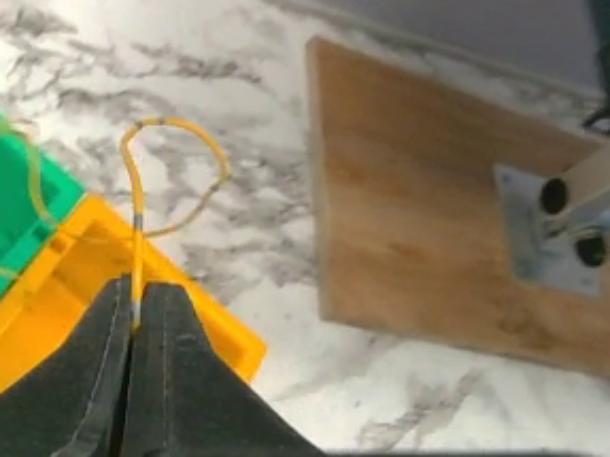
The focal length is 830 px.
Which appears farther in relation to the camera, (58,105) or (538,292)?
(538,292)

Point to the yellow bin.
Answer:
(209, 328)

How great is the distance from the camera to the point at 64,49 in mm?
507

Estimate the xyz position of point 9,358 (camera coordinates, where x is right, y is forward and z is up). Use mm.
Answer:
(-151, 412, -67)

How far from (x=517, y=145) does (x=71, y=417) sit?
0.68 meters

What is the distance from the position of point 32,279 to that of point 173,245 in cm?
15.3

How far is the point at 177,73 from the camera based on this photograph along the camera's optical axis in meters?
0.56

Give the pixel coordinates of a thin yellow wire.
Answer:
[137, 211]

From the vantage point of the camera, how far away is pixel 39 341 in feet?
1.40

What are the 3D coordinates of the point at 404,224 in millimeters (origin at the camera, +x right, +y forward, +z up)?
(69, 611, 4)

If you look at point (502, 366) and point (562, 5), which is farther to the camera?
point (562, 5)

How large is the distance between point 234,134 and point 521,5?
0.30 metres

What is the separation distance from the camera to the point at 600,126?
0.33 meters

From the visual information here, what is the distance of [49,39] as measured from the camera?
0.50 m

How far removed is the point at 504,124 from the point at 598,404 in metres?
0.24

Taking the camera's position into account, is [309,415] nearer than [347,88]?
Yes

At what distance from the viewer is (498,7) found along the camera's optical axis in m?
0.72

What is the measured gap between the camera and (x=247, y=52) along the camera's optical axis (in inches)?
23.72

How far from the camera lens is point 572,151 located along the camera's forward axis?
0.78m
